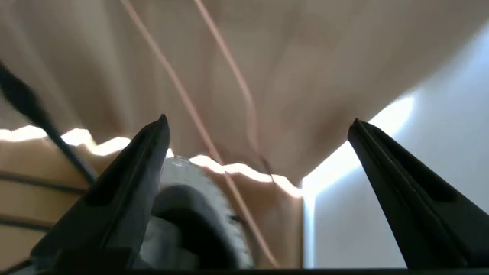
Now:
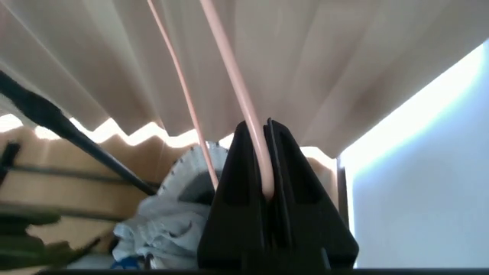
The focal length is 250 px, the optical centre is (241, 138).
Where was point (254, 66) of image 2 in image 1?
[228, 92]
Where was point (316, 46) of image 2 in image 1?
[284, 81]
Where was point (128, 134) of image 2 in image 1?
[97, 144]
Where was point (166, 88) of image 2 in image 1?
[142, 103]
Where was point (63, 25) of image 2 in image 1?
[52, 31]
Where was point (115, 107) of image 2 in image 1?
[88, 117]
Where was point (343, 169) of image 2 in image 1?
[301, 198]
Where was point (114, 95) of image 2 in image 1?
[89, 104]
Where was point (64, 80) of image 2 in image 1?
[40, 83]
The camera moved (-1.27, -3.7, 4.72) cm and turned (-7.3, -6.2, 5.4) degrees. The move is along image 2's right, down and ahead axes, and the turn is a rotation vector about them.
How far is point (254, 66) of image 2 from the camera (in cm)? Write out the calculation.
Match in image 1: (228, 92)
Lens distortion: small
Corrected for the turn = (228, 92) rotated by (7.3, 6.2, -5.4) degrees = (249, 58)
Shift in y = 58 - 66 = -8 px, too small to triangulate
Depth ≈ 71.1 cm
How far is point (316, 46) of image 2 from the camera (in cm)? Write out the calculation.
Match in image 1: (284, 81)
Lens distortion: small
Corrected for the turn = (284, 81) rotated by (7.3, 6.2, -5.4) degrees = (307, 39)
Shift in x = 307 - 316 = -9 px, too small to triangulate
Depth ≈ 64.6 cm
